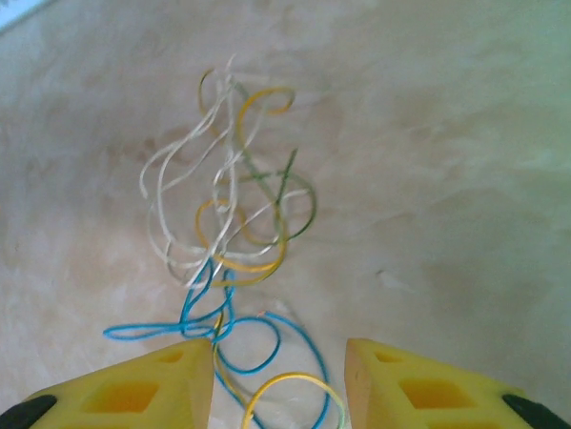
How far into the scene is the spot at pixel x=280, y=227, counting from the camera?
A) 3.9 centimeters
B) 18.8 centimeters
C) 1.8 centimeters
D) 8.6 centimeters
B)
What's the camera's distance to the spot at pixel x=112, y=323?
A) 22.1 centimeters
B) 10.4 centimeters
C) 2.3 centimeters
D) 4.9 centimeters
A)
Tell me how much more distant the spot at pixel x=266, y=98 is than the spot at pixel x=435, y=51.
A) 7.2 centimeters
B) 3.6 centimeters
C) 1.8 centimeters
B)
From the camera, how far is the spot at pixel x=423, y=293?
A) 15.3 centimeters
B) 4.5 centimeters
C) 8.3 centimeters
D) 2.4 centimeters
A)
Roughly how far is the spot at pixel x=423, y=293 from the spot at pixel x=280, y=227 in the actual scene?
A) 0.8 centimeters
B) 7.3 centimeters
C) 3.5 centimeters
D) 1.7 centimeters
B)
Distance between the spot at pixel x=502, y=14 and the spot at pixel x=266, y=98 please
A) 11.9 centimeters
B) 25.1 centimeters
C) 5.6 centimeters
A)
What's the distance from my viewpoint to the spot at pixel x=502, y=14?
A) 8.9 centimeters
B) 16.7 centimeters
B)
Depth to the spot at pixel x=319, y=206, please.
A) 18.2 centimeters
B) 10.6 centimeters
A)
